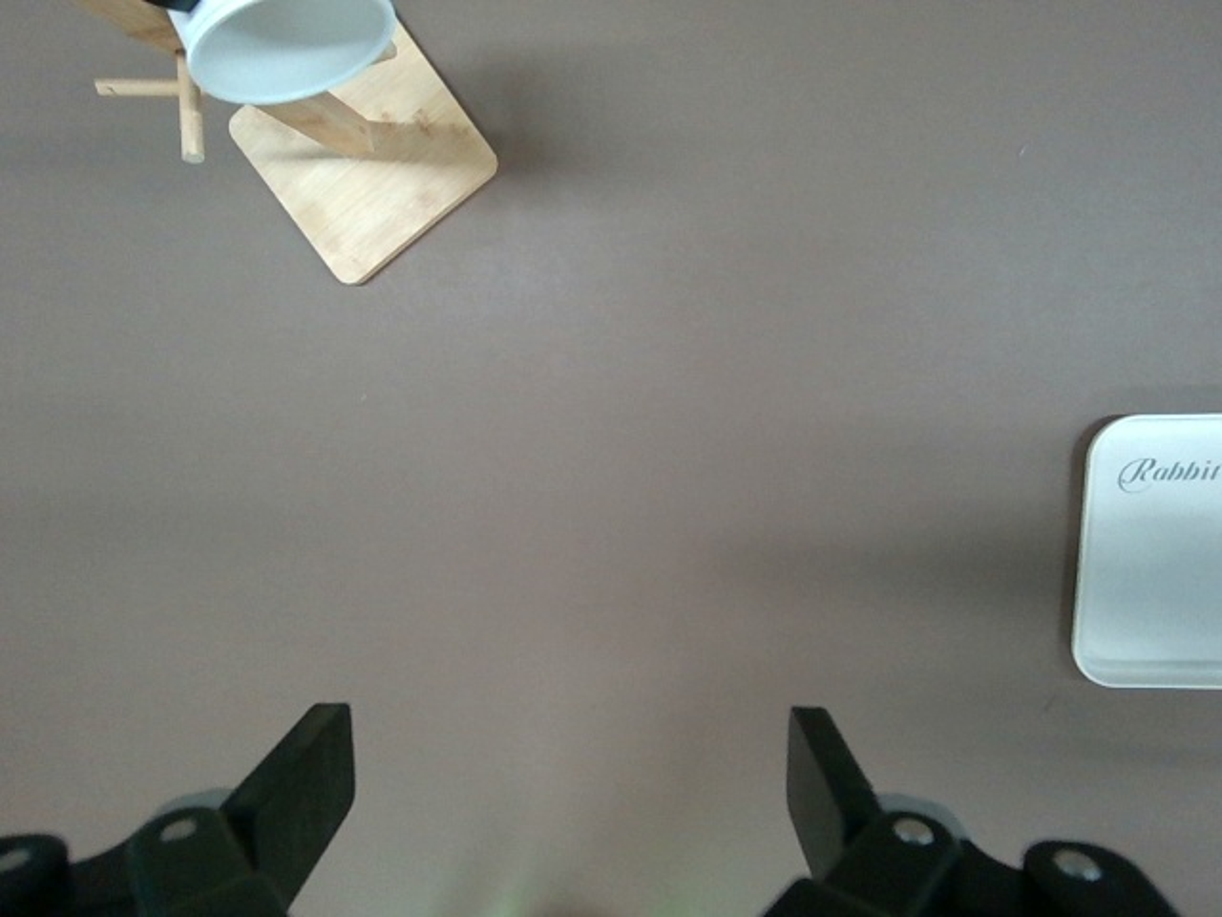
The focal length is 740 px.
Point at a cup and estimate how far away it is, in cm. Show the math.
Position in the image: (256, 52)
Edges: (186, 52), (380, 52)
Span in pixels = 380 − 186 = 194 px
Real span ≈ 7.6 cm
Depth = focal length × real span / span in pixels = 740 × 7.6 / 194 = 29.0 cm
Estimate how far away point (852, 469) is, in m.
0.59
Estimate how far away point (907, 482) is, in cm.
58.4
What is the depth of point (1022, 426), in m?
0.57
